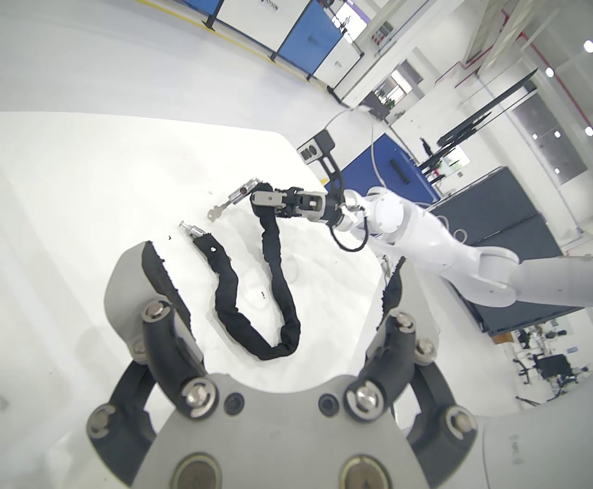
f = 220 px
In this photo, of the surface at column 480, row 119 and the surface at column 315, row 78, the one closer to the camera is the surface at column 480, row 119.
In this photo, of the surface at column 419, row 112 and the surface at column 249, row 369, the one closer to the camera is the surface at column 249, row 369.
In this photo, of the surface at column 220, row 295 and the surface at column 158, row 297, the one closer to the camera is the surface at column 158, row 297.
Between the surface at column 419, row 112 and the surface at column 480, row 119, the distance is 15 feet.
